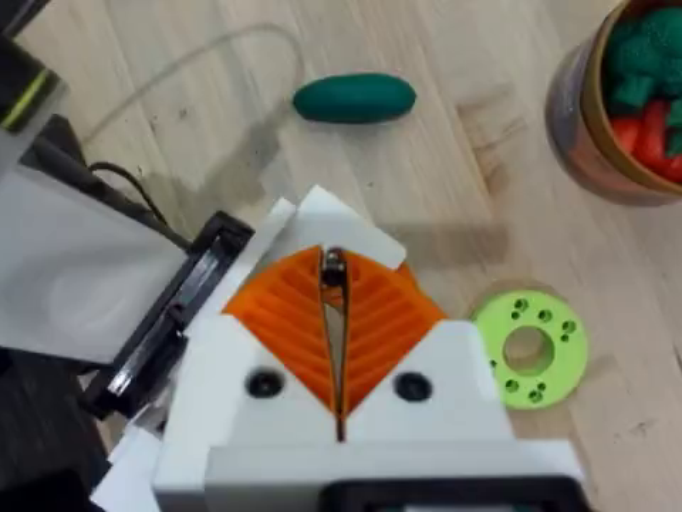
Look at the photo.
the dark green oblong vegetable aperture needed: 3.4 centimeters.
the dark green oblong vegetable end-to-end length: 8.8 centimeters.
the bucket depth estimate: 33.5 centimeters.
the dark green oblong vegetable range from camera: 37.3 centimeters.
